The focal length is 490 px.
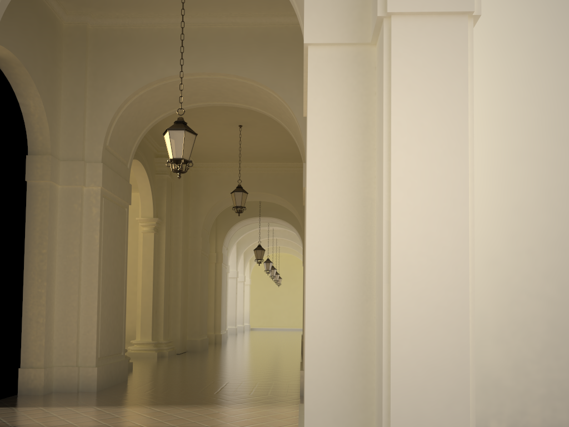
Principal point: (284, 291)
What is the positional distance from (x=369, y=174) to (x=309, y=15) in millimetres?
1377

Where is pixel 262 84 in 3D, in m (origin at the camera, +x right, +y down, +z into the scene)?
(-0.39, -3.64, 8.56)

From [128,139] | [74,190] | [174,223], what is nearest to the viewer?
[74,190]

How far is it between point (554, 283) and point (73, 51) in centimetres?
852

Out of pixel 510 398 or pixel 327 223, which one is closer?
pixel 327 223

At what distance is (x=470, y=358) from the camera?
3443mm

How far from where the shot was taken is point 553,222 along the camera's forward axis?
17.1 feet

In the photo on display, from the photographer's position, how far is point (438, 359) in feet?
11.2

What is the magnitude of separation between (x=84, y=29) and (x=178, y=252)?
818cm

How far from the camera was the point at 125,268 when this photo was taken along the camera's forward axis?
9839 millimetres

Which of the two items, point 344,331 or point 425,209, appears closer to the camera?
point 425,209

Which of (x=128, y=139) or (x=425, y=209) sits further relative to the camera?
(x=128, y=139)

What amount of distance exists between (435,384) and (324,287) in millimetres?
1107

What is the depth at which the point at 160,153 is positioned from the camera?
15.5 metres

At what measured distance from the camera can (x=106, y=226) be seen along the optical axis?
8.87 metres

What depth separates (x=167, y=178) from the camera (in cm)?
1551

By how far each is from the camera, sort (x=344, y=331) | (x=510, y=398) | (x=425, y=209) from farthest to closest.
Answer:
(x=510, y=398), (x=344, y=331), (x=425, y=209)

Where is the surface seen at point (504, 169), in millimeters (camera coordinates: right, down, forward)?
(2377, -1314, 5249)

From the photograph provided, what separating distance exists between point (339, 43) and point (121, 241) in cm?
685

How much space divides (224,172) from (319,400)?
14.4 metres

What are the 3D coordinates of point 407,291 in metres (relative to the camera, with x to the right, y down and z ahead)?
(0.87, 0.00, 3.44)

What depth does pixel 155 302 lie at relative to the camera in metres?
15.3

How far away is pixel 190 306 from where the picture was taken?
55.7 feet
